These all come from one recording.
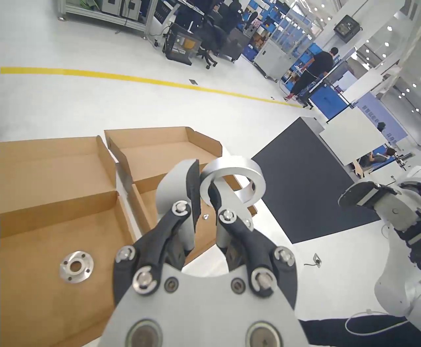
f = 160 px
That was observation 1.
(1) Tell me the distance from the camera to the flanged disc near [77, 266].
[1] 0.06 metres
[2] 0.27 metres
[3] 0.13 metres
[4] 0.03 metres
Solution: 2
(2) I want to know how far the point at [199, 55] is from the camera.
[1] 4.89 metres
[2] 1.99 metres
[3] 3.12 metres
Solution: 3
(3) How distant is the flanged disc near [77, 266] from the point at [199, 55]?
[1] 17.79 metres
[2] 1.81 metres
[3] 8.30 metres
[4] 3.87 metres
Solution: 4
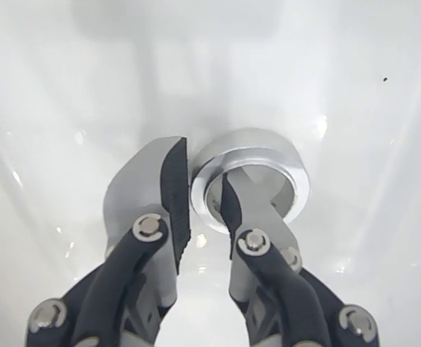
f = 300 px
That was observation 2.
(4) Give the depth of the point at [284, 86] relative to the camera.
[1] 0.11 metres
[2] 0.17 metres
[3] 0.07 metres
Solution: 1
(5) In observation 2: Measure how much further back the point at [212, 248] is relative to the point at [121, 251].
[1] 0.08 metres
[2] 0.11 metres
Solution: 1
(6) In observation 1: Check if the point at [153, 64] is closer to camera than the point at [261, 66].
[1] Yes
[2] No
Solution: 1
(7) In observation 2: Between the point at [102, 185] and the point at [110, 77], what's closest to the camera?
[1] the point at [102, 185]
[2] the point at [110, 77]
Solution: 2
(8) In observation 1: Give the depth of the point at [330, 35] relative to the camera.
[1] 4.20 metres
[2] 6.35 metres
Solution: 1
